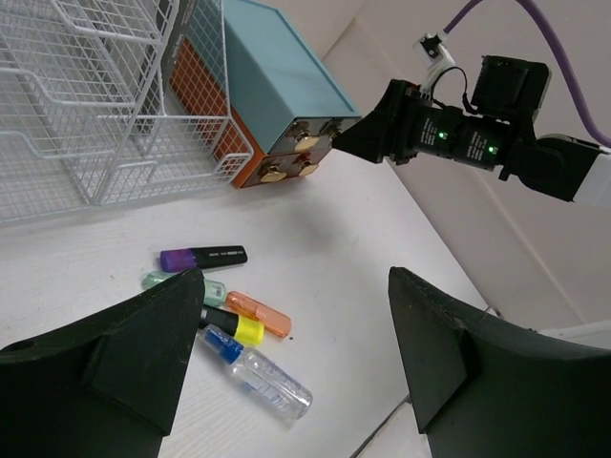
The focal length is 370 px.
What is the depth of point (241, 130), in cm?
48.7
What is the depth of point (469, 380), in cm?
7.5
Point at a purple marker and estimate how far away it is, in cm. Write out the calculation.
Position in the image: (215, 257)
Edges: (160, 262), (246, 254)
Span in pixels = √((246 − 160)² + (262 − 254)²) = 86 px
Real span ≈ 10.3 cm
Depth = focal length × real span / span in pixels = 370 × 10.3 / 86 = 44.3 cm
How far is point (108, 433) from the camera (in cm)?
8.1
